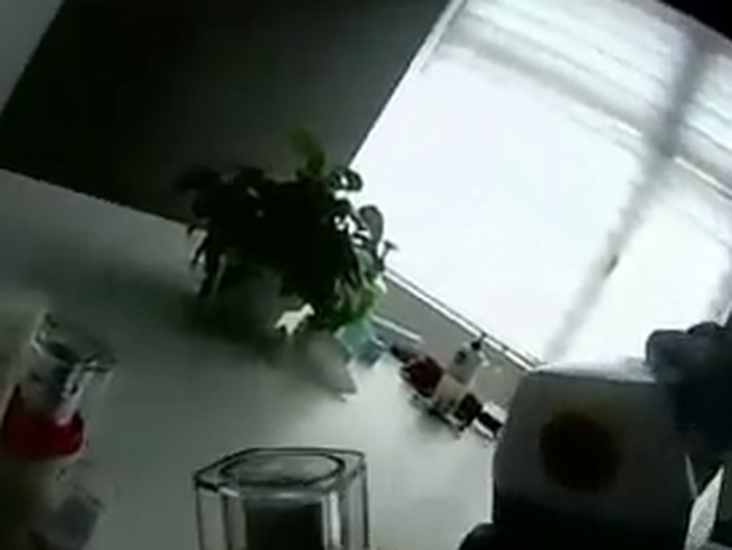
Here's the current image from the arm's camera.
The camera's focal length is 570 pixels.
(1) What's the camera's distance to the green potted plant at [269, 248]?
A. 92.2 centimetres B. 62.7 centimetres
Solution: A
